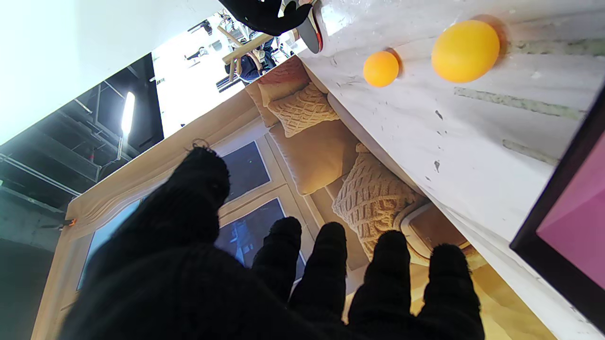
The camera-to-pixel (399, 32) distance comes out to 261mm.
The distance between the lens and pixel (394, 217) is 538mm.
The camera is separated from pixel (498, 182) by 247mm.
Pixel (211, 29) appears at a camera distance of 2942mm.
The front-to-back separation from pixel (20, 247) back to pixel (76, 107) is 1343mm.
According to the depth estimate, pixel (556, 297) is 262mm from the camera.
